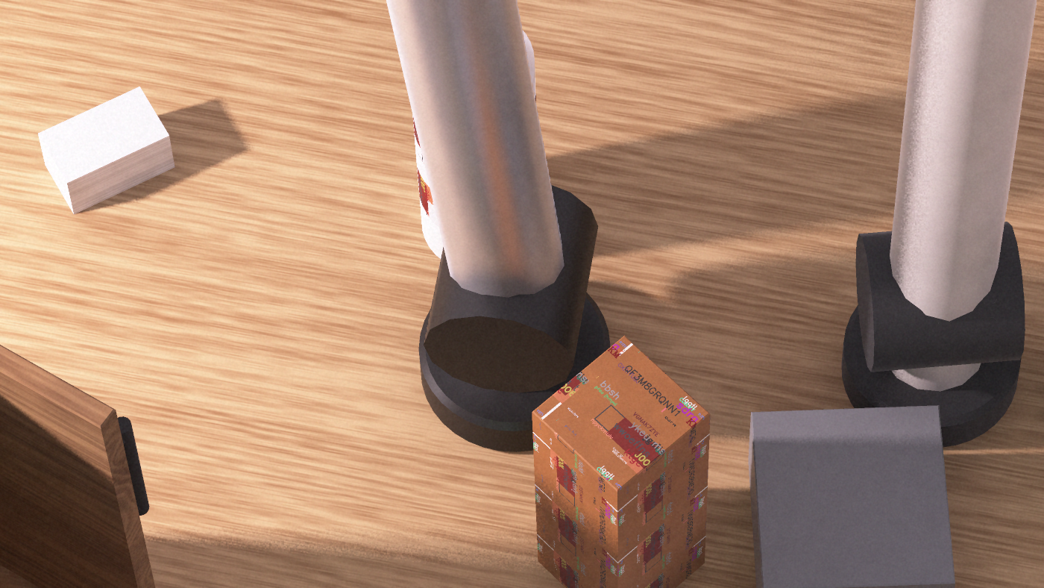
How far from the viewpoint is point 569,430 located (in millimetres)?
2343

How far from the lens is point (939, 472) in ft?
8.098

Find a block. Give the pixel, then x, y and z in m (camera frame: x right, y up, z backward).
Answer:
[107,150], at (-0.265, 0.092, -2.627)

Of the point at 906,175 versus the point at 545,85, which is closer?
the point at 906,175

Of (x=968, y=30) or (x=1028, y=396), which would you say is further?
(x=1028, y=396)

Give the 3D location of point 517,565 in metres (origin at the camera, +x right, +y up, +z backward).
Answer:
(-0.003, -0.166, -2.515)

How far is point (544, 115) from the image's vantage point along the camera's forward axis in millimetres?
2679

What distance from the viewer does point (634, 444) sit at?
233.8 centimetres

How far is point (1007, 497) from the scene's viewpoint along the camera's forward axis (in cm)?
253.1

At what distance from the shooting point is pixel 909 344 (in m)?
2.462

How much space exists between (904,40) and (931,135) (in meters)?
0.414

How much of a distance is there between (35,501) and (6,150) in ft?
1.175

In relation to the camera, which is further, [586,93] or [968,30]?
[586,93]

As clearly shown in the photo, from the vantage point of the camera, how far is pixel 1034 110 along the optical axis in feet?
8.768

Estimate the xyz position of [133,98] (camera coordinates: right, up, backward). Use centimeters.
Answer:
(-25.0, 12.6, -264.7)

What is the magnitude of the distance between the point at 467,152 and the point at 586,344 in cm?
28.2

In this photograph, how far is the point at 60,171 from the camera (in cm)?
262.0

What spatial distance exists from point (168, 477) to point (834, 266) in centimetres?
44.3
